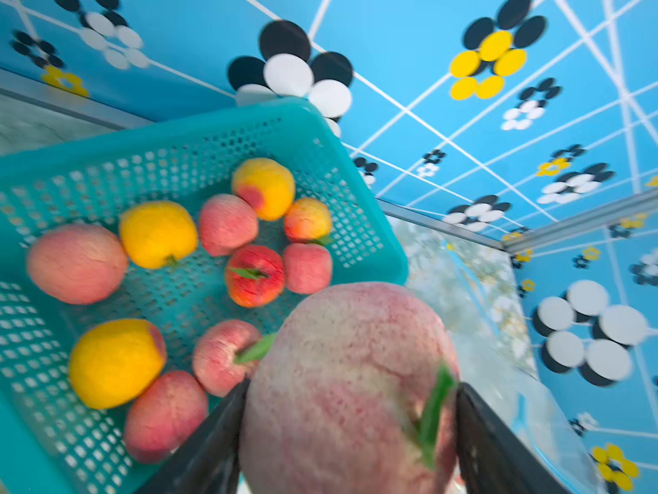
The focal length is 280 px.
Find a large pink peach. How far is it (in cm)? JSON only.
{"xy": [77, 262], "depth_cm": 23.2}
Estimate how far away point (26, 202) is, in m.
0.216
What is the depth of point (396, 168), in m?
0.480
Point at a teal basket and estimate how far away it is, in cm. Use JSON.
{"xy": [26, 447], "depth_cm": 16.5}
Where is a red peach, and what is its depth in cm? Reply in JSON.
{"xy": [228, 220], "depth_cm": 31.2}
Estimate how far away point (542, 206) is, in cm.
64.2
